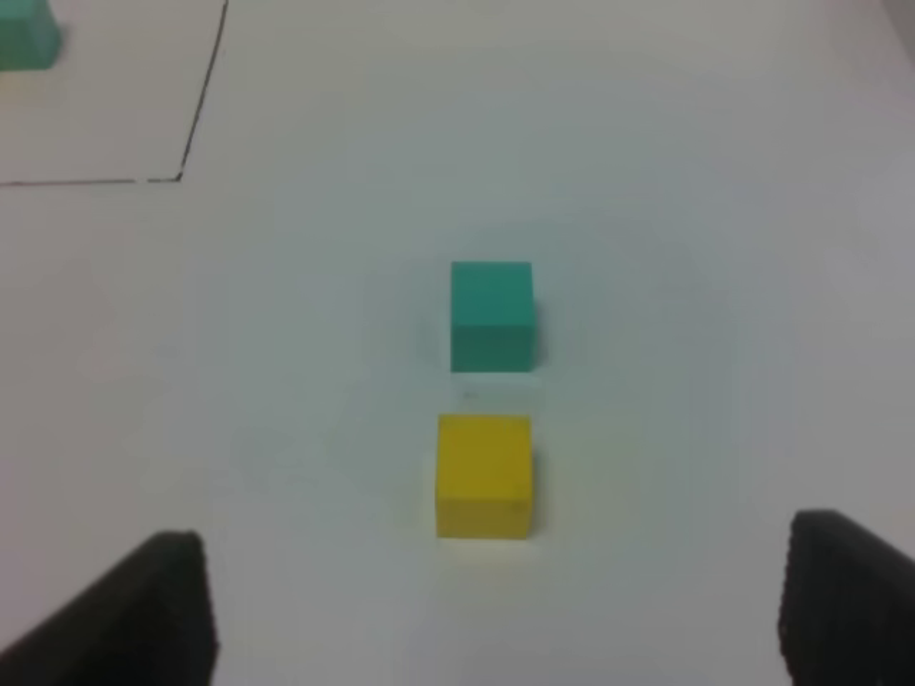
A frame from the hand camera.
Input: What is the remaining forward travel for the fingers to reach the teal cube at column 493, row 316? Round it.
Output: 28 cm
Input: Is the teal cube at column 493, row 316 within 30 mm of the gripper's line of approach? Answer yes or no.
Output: no
